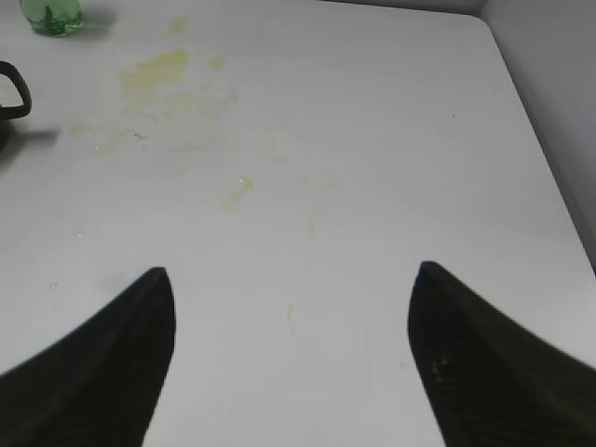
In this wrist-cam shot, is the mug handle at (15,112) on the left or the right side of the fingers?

Left, that's it.

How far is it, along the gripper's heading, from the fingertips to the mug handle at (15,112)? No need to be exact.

Around 30 cm to go.

